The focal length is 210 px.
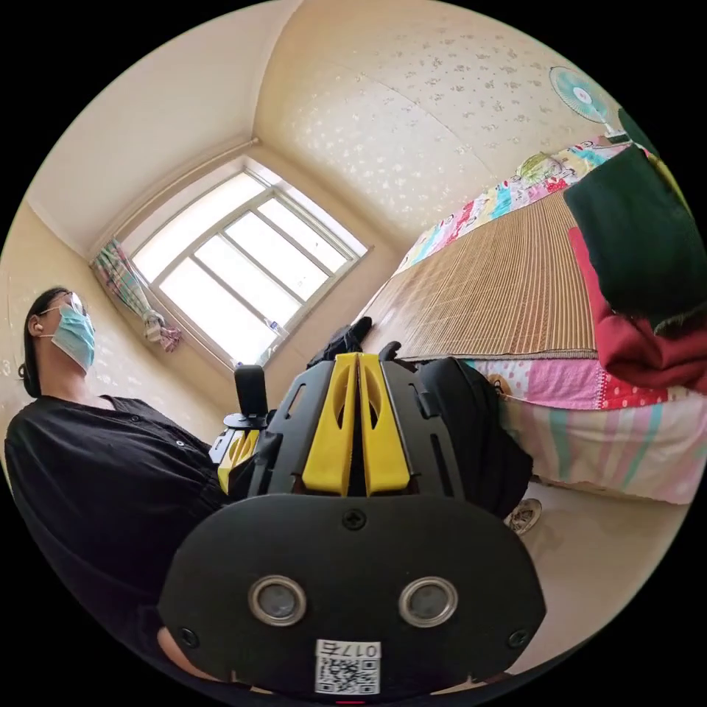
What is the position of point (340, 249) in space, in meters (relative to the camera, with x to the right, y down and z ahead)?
(-0.170, -1.336, 2.260)

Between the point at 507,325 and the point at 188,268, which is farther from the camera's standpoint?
the point at 188,268

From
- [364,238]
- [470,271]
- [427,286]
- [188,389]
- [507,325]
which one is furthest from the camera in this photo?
[364,238]

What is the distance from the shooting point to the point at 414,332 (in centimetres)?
65.5

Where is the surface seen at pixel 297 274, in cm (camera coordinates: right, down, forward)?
(-62.6, -93.9, 207.6)

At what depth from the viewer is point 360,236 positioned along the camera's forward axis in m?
2.111

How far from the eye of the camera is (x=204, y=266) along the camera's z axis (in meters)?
1.720

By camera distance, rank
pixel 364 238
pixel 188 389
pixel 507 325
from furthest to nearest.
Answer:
pixel 364 238 → pixel 188 389 → pixel 507 325

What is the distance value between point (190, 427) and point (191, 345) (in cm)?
88.6

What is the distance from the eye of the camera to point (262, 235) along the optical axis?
77.58 inches

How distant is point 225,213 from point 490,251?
271.4 centimetres

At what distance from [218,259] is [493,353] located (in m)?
2.505

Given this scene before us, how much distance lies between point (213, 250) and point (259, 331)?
1128mm

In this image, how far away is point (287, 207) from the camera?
2.085 m

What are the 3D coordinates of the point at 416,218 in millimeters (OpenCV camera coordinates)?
(631, -1458, 1765)

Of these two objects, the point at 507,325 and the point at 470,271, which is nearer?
the point at 507,325

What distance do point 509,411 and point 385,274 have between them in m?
2.142

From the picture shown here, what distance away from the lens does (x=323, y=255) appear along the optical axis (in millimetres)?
2210

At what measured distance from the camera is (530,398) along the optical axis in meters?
0.250

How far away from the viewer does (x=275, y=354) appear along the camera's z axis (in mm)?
1757

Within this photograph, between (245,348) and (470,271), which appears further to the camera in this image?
(245,348)

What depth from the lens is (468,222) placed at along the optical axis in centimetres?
102.6

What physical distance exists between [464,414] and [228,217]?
285.2 cm
